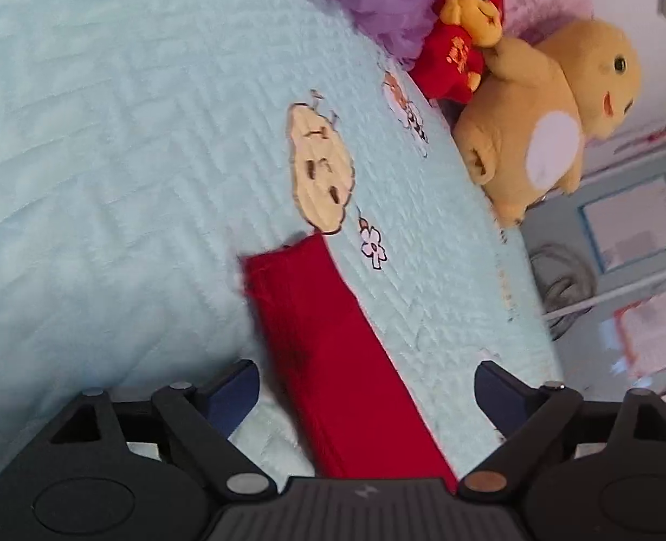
[request] Depth estimate for the spot at pixel [267, 122], please.
[reply] Somewhere near 8.8 inches.
[request] For this image, determine the depth of the pale mint quilted bedspread at [75, 128].
[reply] About 4.5 inches.
[request] For the big yellow plush toy at [546, 128] and the pale aqua quilted bedspread at [102, 145], which is farther from the camera?
[reply] The big yellow plush toy is more distant.
[request] What's farther from the viewpoint: the spot at pixel [75, 245] or the spot at pixel [642, 47]?
[reply] The spot at pixel [642, 47] sits farther back.
